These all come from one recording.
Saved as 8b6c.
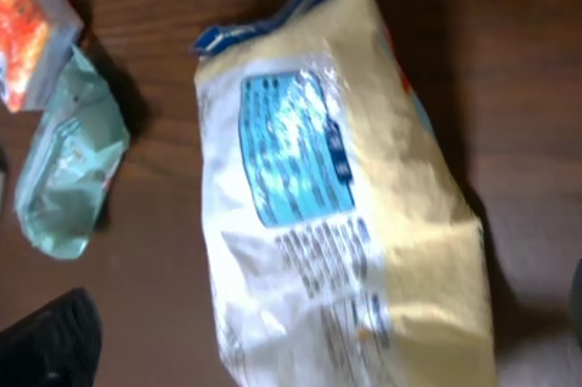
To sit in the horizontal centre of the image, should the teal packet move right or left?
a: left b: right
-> b
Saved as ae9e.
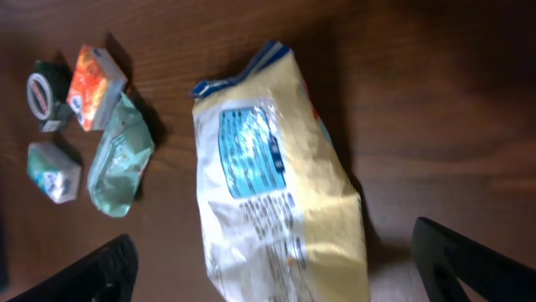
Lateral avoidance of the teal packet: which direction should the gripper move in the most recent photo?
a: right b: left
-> a
